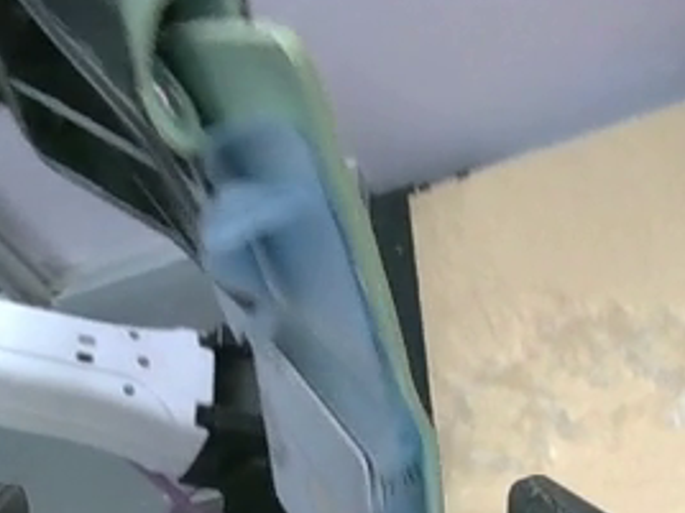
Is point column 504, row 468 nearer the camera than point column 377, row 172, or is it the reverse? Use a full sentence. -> Out of point column 504, row 468 and point column 377, row 172, closest to the camera is point column 504, row 468.
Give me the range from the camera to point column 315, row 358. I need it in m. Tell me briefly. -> Point column 315, row 358 is at a depth of 0.202 metres.
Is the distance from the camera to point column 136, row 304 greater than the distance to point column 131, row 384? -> Yep
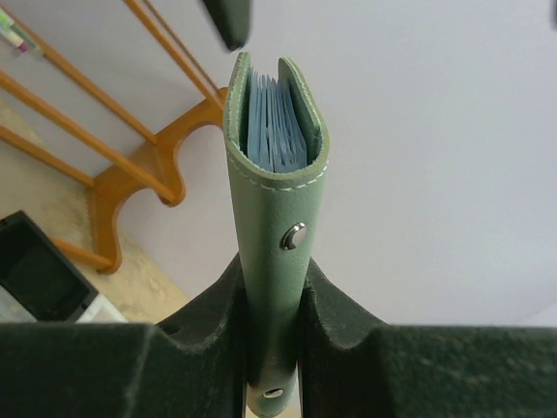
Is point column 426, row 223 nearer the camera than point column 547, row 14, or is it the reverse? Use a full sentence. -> Out of point column 426, row 223 and point column 547, row 14, closest to the camera is point column 547, row 14.
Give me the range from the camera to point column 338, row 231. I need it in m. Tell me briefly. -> Point column 338, row 231 is at a depth of 0.731 metres.
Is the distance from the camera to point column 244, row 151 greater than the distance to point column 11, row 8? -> Nope
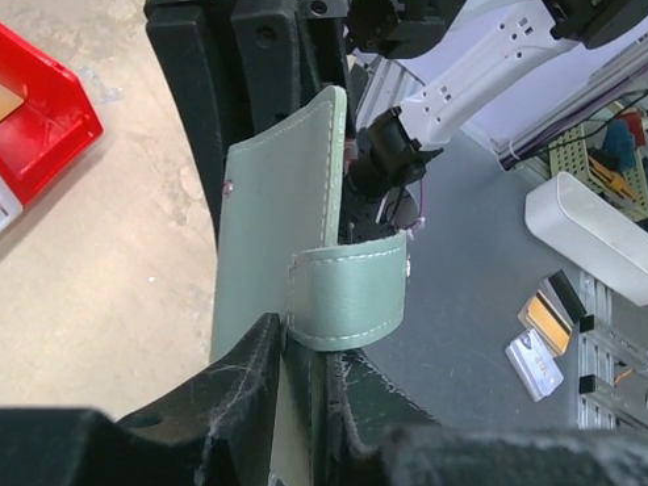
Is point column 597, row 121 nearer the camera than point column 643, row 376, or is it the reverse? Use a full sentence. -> Out of point column 597, row 121 and point column 643, row 376, closest to the camera is point column 643, row 376.
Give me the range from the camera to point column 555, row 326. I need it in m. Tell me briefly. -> Point column 555, row 326 is at a depth of 0.803 metres.
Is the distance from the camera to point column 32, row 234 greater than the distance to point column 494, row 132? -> Nope
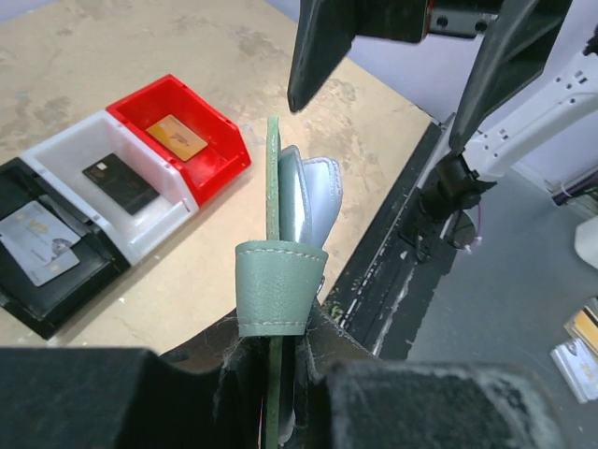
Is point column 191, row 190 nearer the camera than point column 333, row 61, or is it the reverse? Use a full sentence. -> Out of point column 191, row 190 and point column 333, row 61, closest to the camera is point column 333, row 61.
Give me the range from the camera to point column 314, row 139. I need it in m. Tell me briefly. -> Point column 314, row 139 is at a depth of 0.692 metres.
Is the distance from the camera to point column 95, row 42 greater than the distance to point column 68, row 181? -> Yep
